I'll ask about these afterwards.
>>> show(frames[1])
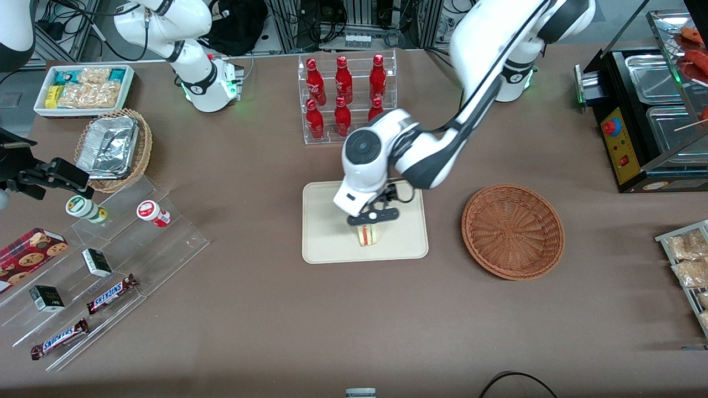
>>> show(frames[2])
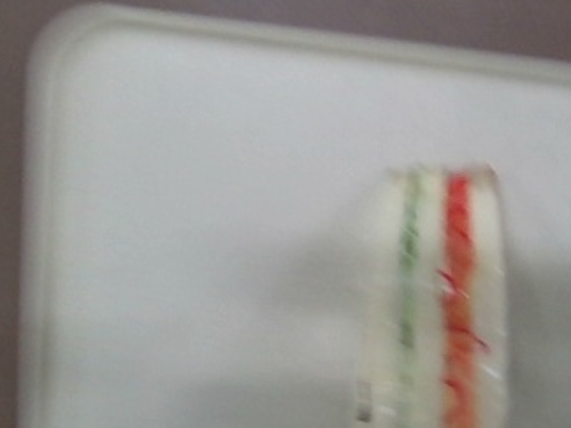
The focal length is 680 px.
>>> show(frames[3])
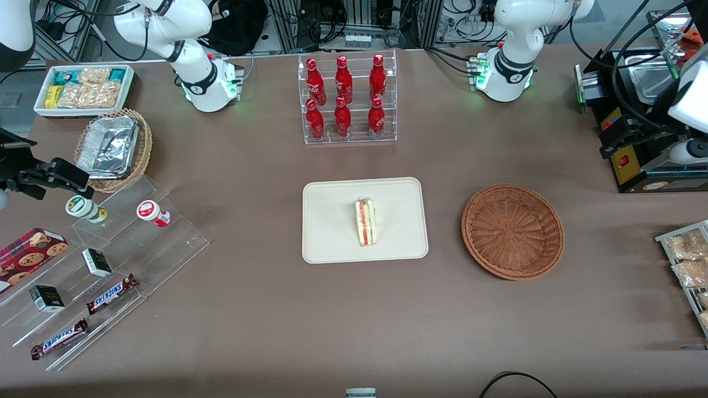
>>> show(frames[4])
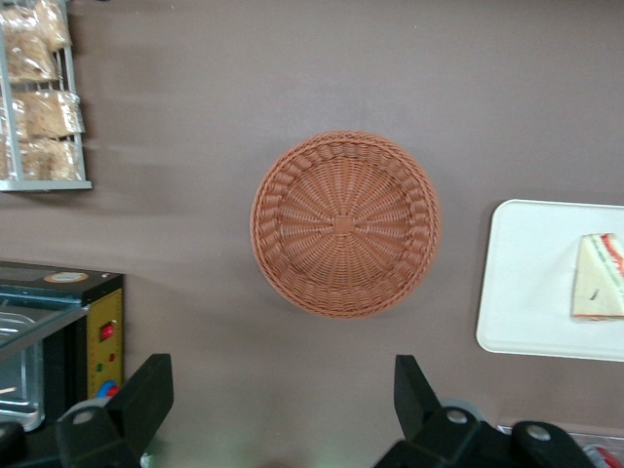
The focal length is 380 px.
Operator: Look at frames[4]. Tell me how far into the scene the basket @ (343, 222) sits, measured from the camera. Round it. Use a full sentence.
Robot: The distance between the camera and the basket @ (343, 222) comes out to 25 in.
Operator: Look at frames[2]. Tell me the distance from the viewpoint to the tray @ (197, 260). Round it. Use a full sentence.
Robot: From where the picture was taken, the tray @ (197, 260) is about 13 in away.
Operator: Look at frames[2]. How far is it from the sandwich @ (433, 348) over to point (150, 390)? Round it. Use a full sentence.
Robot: The distance of the sandwich @ (433, 348) from point (150, 390) is about 6 in.
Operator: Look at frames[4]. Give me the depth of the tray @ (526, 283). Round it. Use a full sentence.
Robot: In camera coordinates, the tray @ (526, 283) has a depth of 25 in.
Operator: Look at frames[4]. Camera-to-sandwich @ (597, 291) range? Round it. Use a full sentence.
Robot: The estimated depth of the sandwich @ (597, 291) from the camera is 25 in.
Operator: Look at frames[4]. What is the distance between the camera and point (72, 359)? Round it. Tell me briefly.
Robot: The distance between the lens and point (72, 359) is 22 in.
